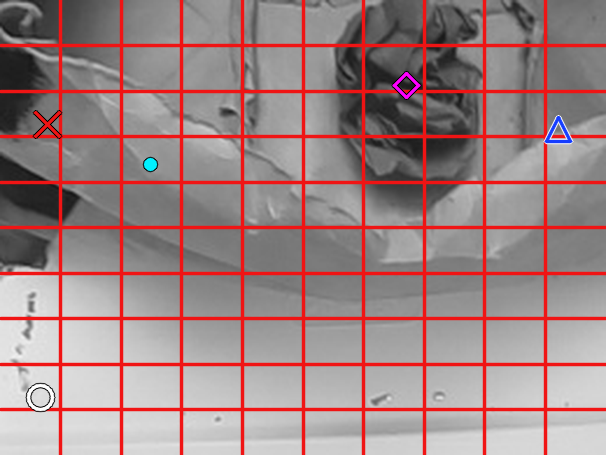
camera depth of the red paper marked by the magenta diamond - 257 millimetres
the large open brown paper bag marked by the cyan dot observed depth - 170 millimetres
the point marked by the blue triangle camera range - 288 millimetres
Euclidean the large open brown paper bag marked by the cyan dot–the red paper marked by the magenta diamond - 114 millimetres
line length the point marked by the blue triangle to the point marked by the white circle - 213 millimetres
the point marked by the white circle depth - 274 millimetres
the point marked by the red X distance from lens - 173 millimetres
